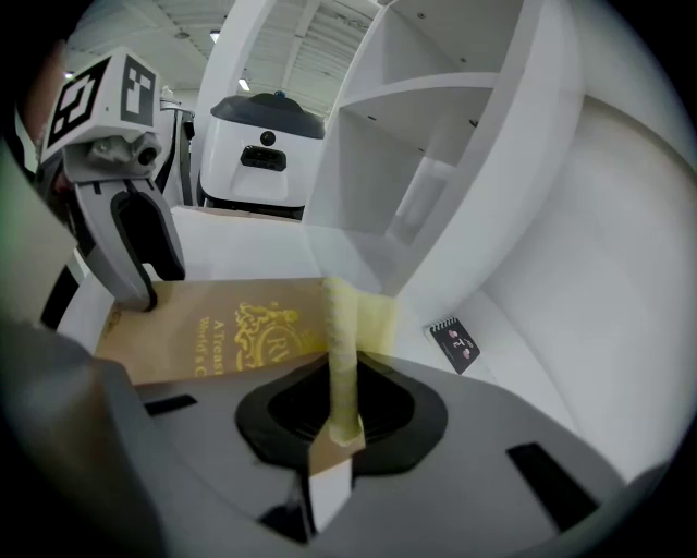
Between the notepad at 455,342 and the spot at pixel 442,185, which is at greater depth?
spot at pixel 442,185
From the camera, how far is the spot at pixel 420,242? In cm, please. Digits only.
10
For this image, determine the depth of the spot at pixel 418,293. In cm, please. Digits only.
13
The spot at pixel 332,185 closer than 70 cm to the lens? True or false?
True
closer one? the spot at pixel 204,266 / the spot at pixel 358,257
spot at pixel 204,266
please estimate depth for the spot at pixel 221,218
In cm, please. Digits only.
28
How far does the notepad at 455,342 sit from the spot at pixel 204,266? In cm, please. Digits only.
39
